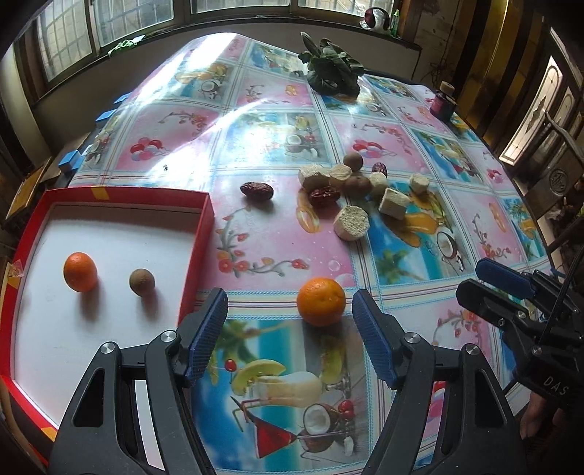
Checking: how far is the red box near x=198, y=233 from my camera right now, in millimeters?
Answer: From the viewpoint of this photo, the red box near x=198, y=233 is 157mm away.
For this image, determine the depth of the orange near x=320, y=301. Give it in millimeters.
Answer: From the lens, the orange near x=320, y=301 is about 139mm away.
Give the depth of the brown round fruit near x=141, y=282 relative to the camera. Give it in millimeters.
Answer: From where the picture was taken, the brown round fruit near x=141, y=282 is about 138mm away.
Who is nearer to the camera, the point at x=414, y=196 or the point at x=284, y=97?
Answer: In this photo, of the point at x=414, y=196 and the point at x=284, y=97, the one closer to the camera is the point at x=414, y=196.
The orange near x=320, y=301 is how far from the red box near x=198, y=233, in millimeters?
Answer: The actual distance between the red box near x=198, y=233 and the orange near x=320, y=301 is close to 99mm.
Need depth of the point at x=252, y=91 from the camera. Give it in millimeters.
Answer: The distance between the lens and the point at x=252, y=91 is 332mm.
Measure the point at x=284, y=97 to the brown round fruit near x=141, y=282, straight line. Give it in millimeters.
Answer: A string stretched from the point at x=284, y=97 to the brown round fruit near x=141, y=282 would measure 356mm.
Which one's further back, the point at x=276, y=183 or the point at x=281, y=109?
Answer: Checking the point at x=276, y=183 against the point at x=281, y=109, the farther from the camera turns out to be the point at x=281, y=109.
